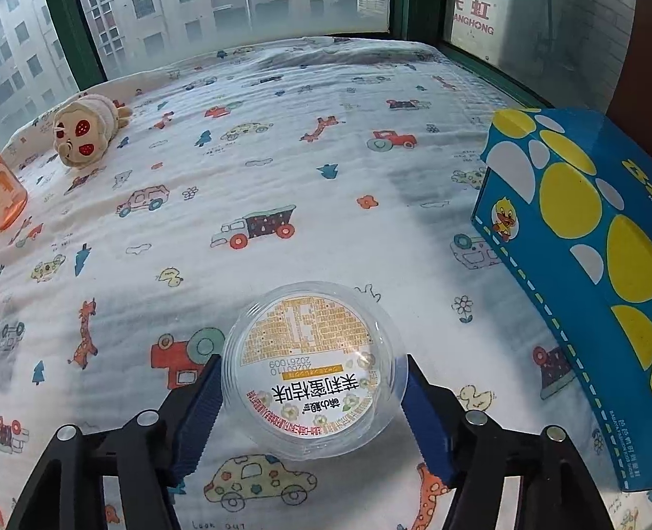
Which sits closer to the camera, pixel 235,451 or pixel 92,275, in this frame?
pixel 235,451
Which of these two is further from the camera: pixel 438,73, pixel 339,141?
pixel 438,73
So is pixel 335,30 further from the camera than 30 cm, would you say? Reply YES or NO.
YES
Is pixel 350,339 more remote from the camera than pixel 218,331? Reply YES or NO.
NO
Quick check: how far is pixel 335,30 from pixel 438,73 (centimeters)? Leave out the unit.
24.2
